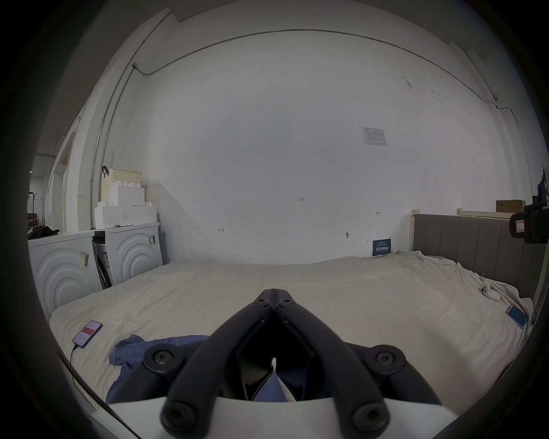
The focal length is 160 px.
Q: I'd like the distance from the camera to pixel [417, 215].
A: Approx. 93.6 centimeters.
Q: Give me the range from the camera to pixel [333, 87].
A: Approx. 106.5 centimeters.
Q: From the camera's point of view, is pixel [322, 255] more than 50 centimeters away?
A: Yes.
